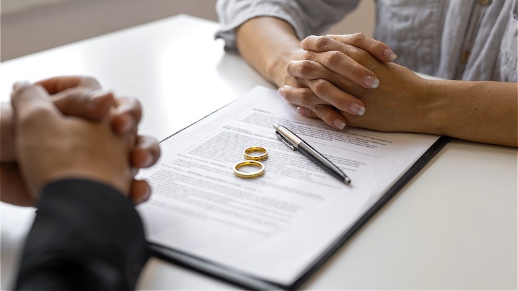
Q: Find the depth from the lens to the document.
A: 62 centimetres
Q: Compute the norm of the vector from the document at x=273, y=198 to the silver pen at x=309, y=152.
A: 7 centimetres
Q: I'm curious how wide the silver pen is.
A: 1 centimetre
